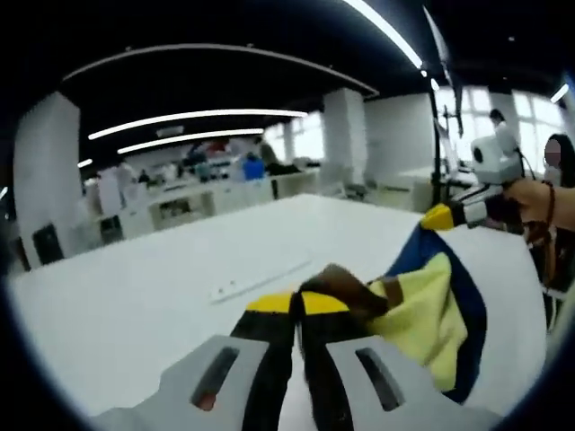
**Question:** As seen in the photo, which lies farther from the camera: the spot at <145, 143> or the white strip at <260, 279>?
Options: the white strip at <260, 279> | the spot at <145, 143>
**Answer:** the spot at <145, 143>

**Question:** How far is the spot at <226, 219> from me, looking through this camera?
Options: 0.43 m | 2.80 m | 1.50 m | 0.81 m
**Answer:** 0.81 m

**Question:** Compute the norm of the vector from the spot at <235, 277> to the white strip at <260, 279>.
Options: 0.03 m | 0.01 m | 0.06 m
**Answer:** 0.06 m

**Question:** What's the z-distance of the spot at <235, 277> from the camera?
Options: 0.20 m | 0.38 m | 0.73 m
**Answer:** 0.38 m

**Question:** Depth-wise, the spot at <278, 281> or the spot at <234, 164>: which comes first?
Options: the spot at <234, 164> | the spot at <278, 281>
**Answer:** the spot at <278, 281>

